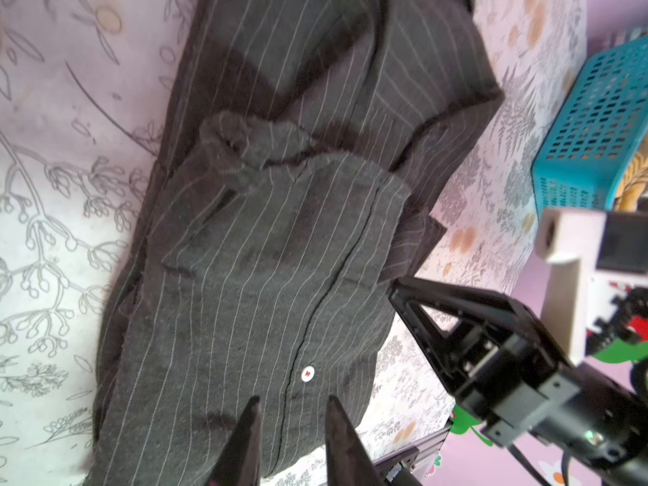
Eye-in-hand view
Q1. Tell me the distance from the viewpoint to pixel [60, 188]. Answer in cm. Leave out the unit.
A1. 10.6

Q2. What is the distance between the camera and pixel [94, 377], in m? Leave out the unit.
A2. 0.135

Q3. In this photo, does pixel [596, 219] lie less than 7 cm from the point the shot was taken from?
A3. no

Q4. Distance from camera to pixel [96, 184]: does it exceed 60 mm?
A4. yes

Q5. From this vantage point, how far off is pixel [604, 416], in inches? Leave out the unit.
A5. 6.8

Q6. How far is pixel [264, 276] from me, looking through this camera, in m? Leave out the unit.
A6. 0.152

